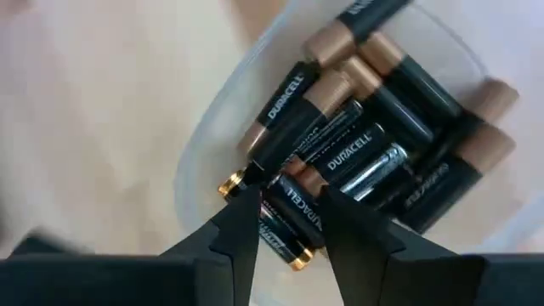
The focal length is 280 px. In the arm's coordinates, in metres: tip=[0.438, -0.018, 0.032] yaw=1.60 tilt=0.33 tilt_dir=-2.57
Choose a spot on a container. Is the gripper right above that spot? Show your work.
Container: pixel (210, 161)
Where the gripper would land: (297, 196)
Offset right in the image: about -0.050 m
Offset up in the image: about 0.011 m
Image right, in the arm's axes = (cos(yaw), sin(yaw)) = (cos(1.60), sin(1.60)) = (-0.029, 1.000)
Image up, in the arm's axes = (-sin(yaw), cos(yaw)) = (-1.000, -0.029)
Move = offset right * image right + offset up * image up = -0.050 * (-0.029, 1.000) + 0.011 * (-1.000, -0.029) = (-0.010, -0.050) m
Target = tip + move = (0.438, -0.018) + (-0.010, -0.050) = (0.428, -0.068) m
Distance to move = sqrt((-0.010)^2 + (-0.050)^2) = 0.051 m
Lined up (within 0.02 m)? 0.051 >= 0.02, so no
